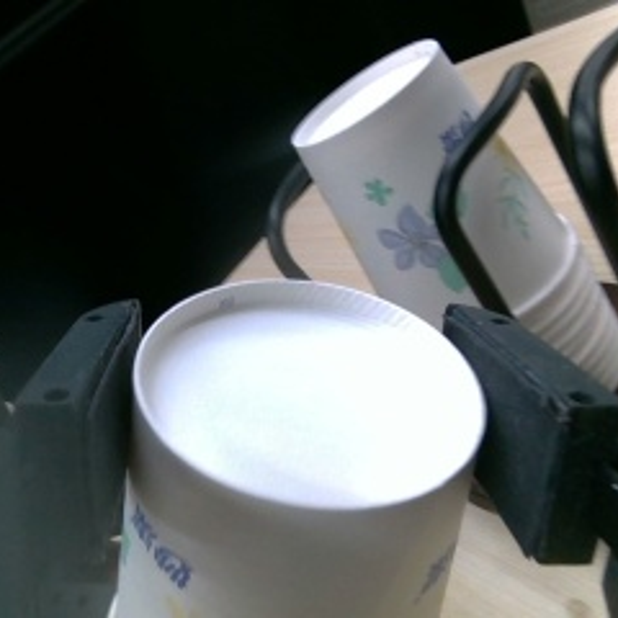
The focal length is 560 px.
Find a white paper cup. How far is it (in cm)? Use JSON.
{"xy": [312, 405], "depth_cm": 8.3}
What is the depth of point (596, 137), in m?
0.12
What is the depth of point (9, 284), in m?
1.11
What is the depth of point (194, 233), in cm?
124.7
